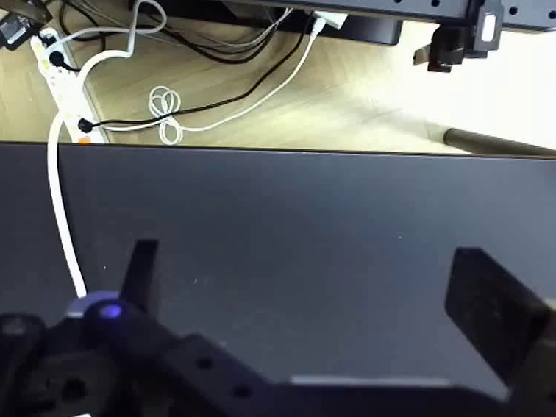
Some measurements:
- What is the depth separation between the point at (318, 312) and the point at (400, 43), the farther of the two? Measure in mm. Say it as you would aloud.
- Six hundred eighty-two millimetres
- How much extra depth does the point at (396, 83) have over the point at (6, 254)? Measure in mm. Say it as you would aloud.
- Six hundred ninety-one millimetres
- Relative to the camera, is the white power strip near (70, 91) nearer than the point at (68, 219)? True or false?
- False
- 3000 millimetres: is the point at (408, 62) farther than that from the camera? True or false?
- False
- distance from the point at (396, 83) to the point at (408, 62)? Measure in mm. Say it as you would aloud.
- Fifty millimetres
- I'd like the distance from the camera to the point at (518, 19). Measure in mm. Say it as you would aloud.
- Four hundred thirty-one millimetres
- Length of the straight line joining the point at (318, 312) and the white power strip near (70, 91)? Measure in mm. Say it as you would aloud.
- Nine hundred ninety-eight millimetres
